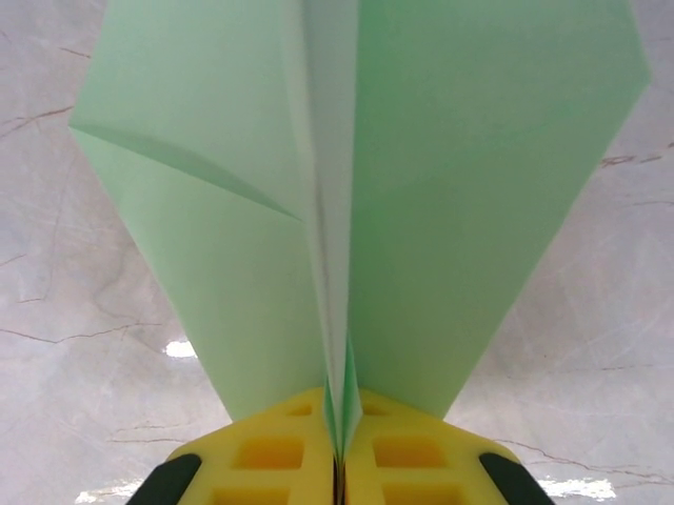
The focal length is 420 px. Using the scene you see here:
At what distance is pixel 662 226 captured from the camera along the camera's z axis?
86mm

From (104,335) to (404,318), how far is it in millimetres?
75

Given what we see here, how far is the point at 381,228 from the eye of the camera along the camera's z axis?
3.54 inches

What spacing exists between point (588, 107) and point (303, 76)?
0.056 m

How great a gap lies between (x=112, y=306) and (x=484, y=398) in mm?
95

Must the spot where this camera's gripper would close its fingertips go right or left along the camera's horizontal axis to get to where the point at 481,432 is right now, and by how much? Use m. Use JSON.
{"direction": "right", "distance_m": 0.036}

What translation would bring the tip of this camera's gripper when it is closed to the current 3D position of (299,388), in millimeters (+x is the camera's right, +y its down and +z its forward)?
(-9, -3, 5)

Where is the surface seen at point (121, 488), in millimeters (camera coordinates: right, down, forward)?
(-61, 68, 119)

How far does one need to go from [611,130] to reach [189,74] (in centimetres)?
8.5

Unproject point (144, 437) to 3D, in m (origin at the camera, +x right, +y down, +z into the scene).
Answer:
(-0.051, 0.050, 0.113)

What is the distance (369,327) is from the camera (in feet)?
0.316

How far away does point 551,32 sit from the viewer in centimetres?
7.7

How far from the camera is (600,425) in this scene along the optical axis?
101mm

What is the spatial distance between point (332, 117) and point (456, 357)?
0.201 feet

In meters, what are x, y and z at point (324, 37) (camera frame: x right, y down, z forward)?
(-0.001, -0.041, 0.078)

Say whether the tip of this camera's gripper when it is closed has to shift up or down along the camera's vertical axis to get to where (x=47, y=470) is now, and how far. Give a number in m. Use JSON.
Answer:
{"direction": "down", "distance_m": 0.028}

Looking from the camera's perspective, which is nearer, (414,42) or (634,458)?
(414,42)

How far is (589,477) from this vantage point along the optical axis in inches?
4.14

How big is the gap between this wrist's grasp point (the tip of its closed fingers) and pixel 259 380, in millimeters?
20

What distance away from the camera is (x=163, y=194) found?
3.54 inches

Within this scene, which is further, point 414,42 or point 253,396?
point 253,396

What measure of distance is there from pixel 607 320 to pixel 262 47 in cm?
9.4

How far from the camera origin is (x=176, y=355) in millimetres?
105

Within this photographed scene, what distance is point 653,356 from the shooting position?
0.310 ft
